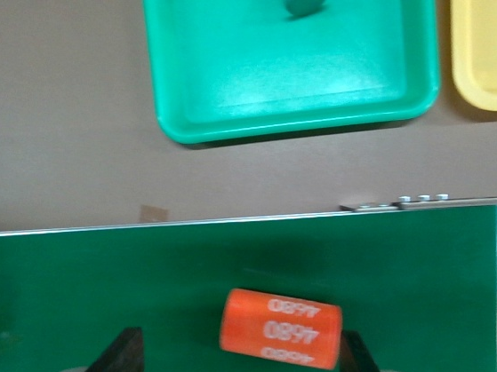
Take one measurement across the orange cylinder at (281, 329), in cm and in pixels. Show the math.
Actual size ≈ 4.3 cm
Opposite edges: (276, 359), (287, 297)
Apparent size = √((287 − 276)² + (359 − 297)²) = 63 px
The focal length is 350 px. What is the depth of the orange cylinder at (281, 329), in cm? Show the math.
Distance = focal length × actual size ÷ apparent size = 350 × 4.3 ÷ 63 = 23.9 cm
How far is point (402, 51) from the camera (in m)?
0.314
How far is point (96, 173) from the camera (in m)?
0.351
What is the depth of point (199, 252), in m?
0.277
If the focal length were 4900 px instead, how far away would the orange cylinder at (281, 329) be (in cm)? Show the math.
Distance = focal length × actual size ÷ apparent size = 4900 × 4.3 ÷ 63 = 334.4 cm
